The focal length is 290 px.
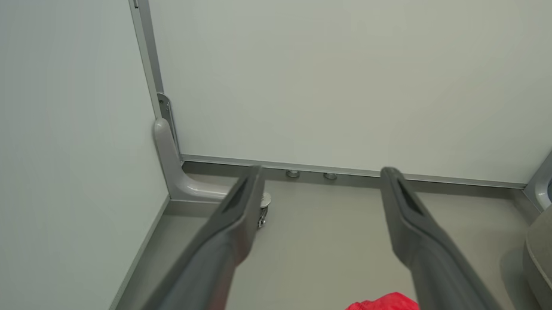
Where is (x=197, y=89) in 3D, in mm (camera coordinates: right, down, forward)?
(-158, -135, 622)

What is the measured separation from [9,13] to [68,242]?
23.4 cm

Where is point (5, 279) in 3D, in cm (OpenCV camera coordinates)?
(-23.5, 10.8, 26.8)

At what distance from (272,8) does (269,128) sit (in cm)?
24.9

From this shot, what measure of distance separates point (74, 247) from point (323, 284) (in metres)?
0.414

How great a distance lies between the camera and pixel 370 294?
54.5 cm

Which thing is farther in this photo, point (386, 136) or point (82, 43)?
point (386, 136)

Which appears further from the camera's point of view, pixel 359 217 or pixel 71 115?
pixel 359 217

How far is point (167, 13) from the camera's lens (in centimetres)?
53.7

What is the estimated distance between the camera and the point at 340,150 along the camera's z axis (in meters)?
0.690

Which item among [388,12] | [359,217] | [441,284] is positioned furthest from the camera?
[359,217]

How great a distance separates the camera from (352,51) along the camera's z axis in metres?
0.548

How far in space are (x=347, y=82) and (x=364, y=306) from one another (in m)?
0.413

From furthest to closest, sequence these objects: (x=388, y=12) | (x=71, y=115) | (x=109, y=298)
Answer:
1. (x=388, y=12)
2. (x=109, y=298)
3. (x=71, y=115)

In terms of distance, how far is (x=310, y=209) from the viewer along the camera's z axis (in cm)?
71.6

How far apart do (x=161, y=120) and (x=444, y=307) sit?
1.759 ft

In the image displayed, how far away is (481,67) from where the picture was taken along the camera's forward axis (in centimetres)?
54.0

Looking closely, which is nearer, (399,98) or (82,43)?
(82,43)

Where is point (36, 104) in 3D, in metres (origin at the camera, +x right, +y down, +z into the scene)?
(-0.220, -0.046, 0.288)

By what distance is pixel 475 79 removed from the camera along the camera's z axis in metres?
0.556

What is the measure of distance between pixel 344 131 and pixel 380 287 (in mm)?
341

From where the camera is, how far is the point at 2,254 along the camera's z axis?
0.265 m

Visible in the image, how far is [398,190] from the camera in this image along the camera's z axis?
9.0cm
